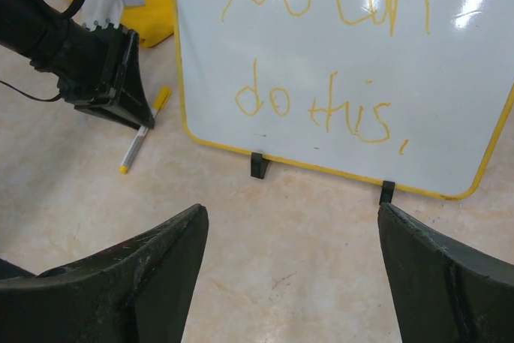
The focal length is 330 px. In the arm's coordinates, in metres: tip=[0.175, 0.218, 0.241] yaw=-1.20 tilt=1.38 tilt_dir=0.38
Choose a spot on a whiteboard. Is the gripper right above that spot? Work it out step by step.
Whiteboard: pixel (351, 78)
Spot straight below the gripper: (310, 287)
Offset right in the picture ≈ 0.049 m
Offset up in the picture ≈ 0.177 m
Picture right, in the arm's axes = (cos(yaw), sin(yaw)) = (cos(-1.20), sin(-1.20)) = (0.362, -0.932)
Picture up, in the arm's axes = (-sin(yaw), cos(yaw)) = (0.932, 0.362)
Move = offset right * picture right + offset up * picture up = 0.049 * (0.362, -0.932) + 0.177 * (0.932, 0.362) = (0.183, 0.018) m
Goal = tip + move = (0.175, 0.218) + (0.183, 0.018) = (0.358, 0.236) m
Length of the move = sqrt(0.183^2 + 0.018^2) = 0.184 m
Lined up (within 0.02 m)? 0.184 >= 0.02, so no
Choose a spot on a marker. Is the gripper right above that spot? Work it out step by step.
Marker: pixel (165, 91)
Spot straight below the gripper: (310, 287)
Offset right in the picture ≈ -0.206 m
Offset up in the picture ≈ 0.269 m
Picture right, in the arm's axes = (cos(yaw), sin(yaw)) = (cos(-1.20), sin(-1.20)) = (0.362, -0.932)
Picture up, in the arm's axes = (-sin(yaw), cos(yaw)) = (0.932, 0.362)
Move = offset right * picture right + offset up * picture up = -0.206 * (0.362, -0.932) + 0.269 * (0.932, 0.362) = (0.176, 0.289) m
Goal = tip + move = (0.175, 0.218) + (0.176, 0.289) = (0.351, 0.507) m
Length of the move = sqrt(0.176^2 + 0.289^2) = 0.338 m
Lined up (within 0.02 m)? 0.338 >= 0.02, so no
